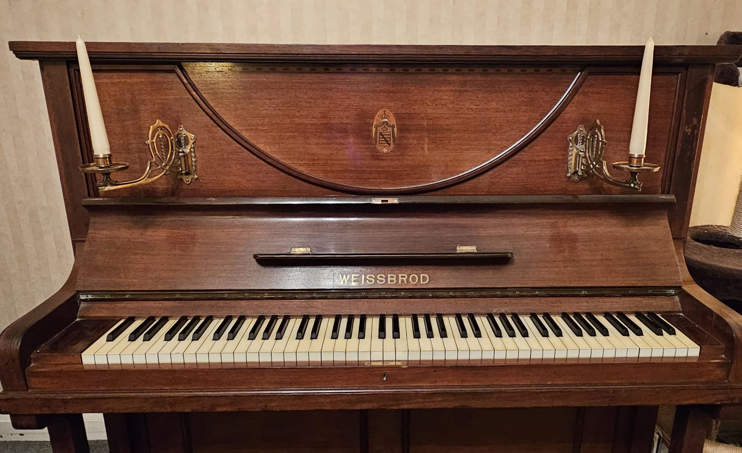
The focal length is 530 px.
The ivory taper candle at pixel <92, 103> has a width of 2.6cm.
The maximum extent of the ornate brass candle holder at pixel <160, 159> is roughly 25.5cm.
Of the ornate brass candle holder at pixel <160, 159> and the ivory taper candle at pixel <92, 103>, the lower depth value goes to the ivory taper candle.
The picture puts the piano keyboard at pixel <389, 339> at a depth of 105.0cm.
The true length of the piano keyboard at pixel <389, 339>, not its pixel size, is 119.1cm.
